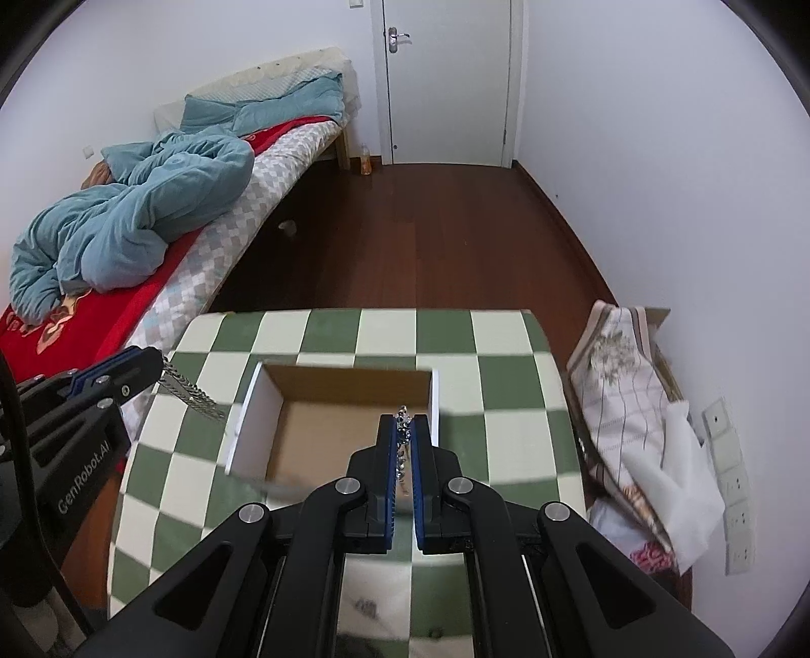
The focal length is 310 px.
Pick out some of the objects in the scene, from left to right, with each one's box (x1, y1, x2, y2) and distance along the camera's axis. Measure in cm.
- plaid cloth: [108, 309, 585, 658], 33.2 cm
- bed: [122, 121, 349, 441], 52.7 cm
- blue blanket: [180, 72, 344, 137], 136.4 cm
- blue pillow: [180, 95, 242, 133], 139.8 cm
- open cardboard box: [226, 362, 438, 501], 32.7 cm
- blue pillow: [232, 77, 344, 137], 136.4 cm
- plastic bottle: [360, 143, 372, 176], 187.7 cm

